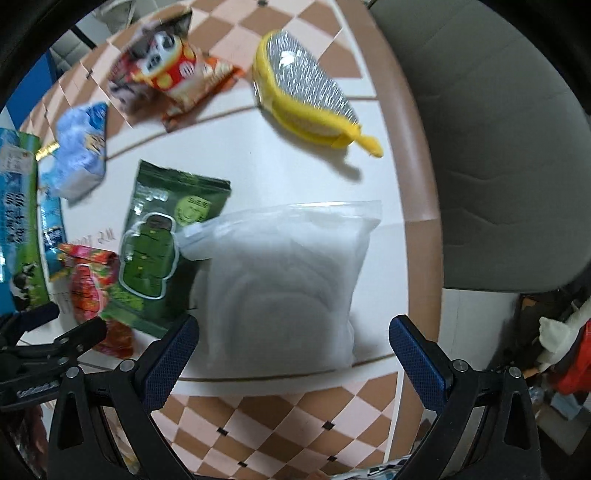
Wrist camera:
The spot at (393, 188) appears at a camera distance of 6.7 in.
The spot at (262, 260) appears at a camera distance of 6.8 in.
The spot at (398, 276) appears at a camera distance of 7.0 in.
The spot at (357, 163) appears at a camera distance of 6.6 in.
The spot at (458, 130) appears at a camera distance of 6.0 in.
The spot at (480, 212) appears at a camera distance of 7.1 in.
